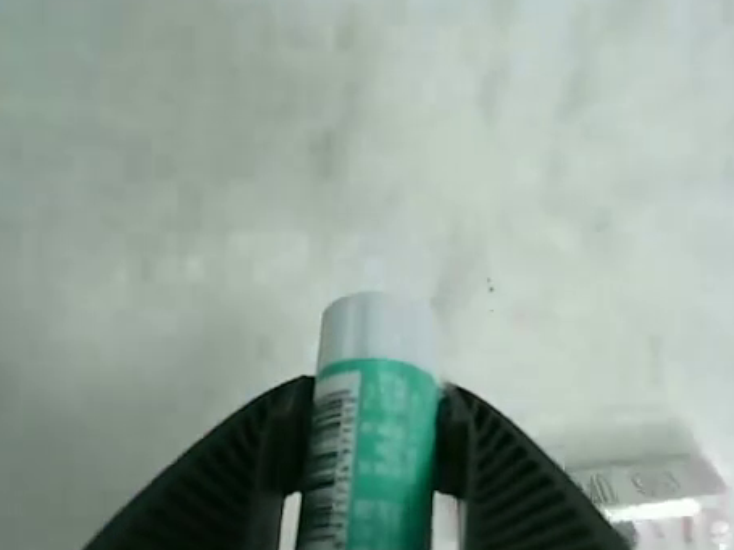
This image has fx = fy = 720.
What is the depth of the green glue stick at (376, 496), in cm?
11.1
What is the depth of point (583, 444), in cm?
17.6
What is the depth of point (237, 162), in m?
0.166
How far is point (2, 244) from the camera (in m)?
0.173
